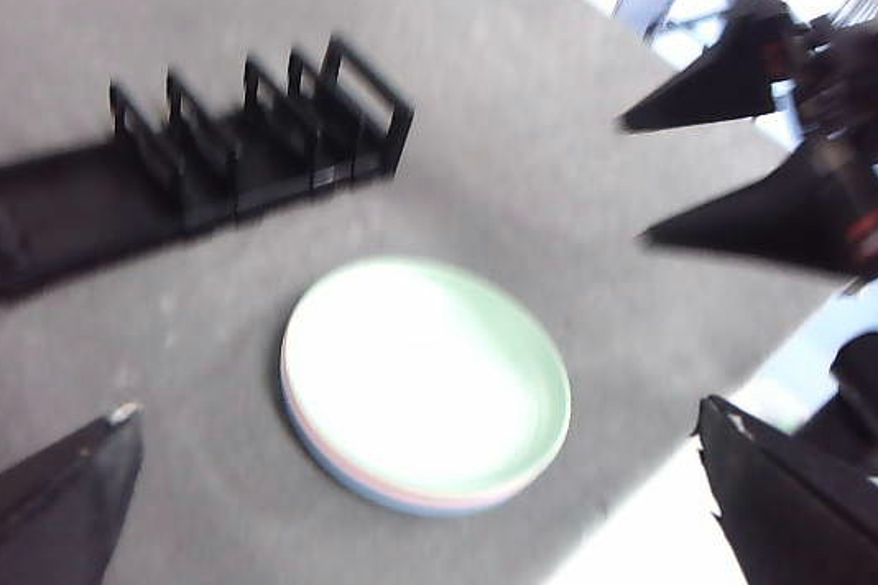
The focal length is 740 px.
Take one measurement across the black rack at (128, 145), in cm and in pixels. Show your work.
Real span ≈ 12.9 cm
Opposite edges: (110, 91), (161, 244)
Span in pixels = √((161 - 110)² + (244 - 91)²) = 161 px
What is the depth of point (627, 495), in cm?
53.7
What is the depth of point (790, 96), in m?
0.332
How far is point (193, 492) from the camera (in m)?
0.449
